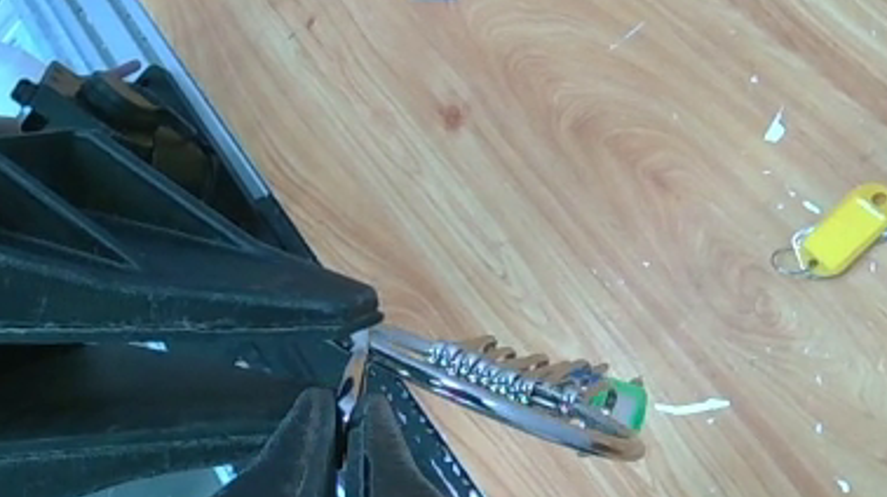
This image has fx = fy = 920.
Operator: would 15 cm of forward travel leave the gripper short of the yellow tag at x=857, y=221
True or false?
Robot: true
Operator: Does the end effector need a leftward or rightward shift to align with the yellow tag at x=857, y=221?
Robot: right
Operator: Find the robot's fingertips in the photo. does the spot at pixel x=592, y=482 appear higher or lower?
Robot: lower
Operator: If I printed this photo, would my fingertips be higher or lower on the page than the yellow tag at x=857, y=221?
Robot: lower
